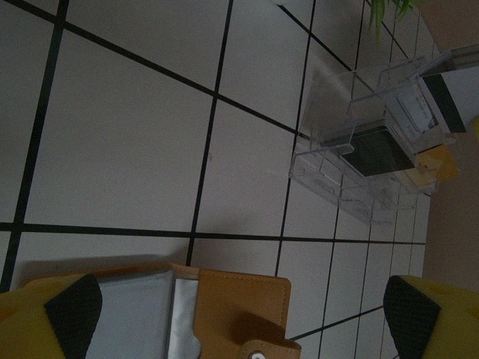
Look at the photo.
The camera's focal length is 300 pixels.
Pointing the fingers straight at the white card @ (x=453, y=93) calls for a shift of 0.169 m to the right and 0.031 m up.
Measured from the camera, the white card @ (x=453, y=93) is 0.234 m away.
